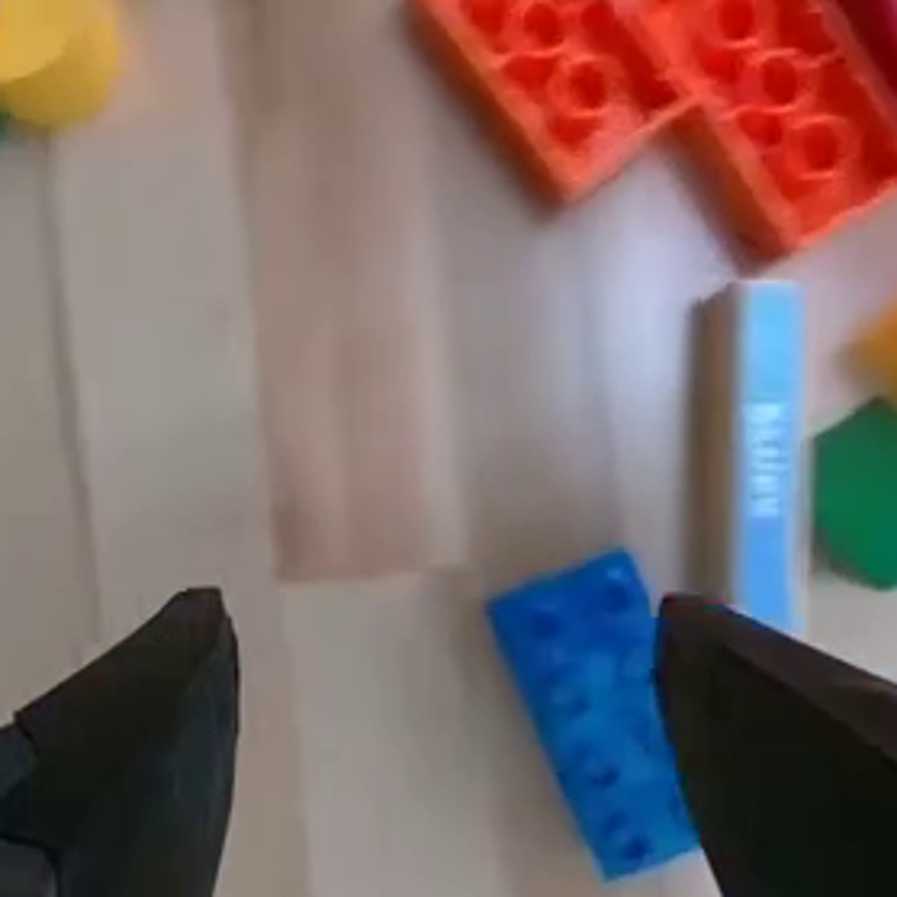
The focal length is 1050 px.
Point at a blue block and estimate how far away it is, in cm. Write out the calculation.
Location: (573, 625)
Edges: (556, 575), (668, 856)
Span in pixels = √((668 - 556)² + (856 - 575)²) = 302 px
True span ≈ 6.2 cm
Depth = focal length · true span / span in pixels = 1050 · 6.2 / 302 = 21.6 cm
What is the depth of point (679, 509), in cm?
23.8
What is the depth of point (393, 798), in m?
0.24
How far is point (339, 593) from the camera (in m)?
0.24
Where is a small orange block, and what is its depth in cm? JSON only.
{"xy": [544, 46], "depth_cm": 22.5}
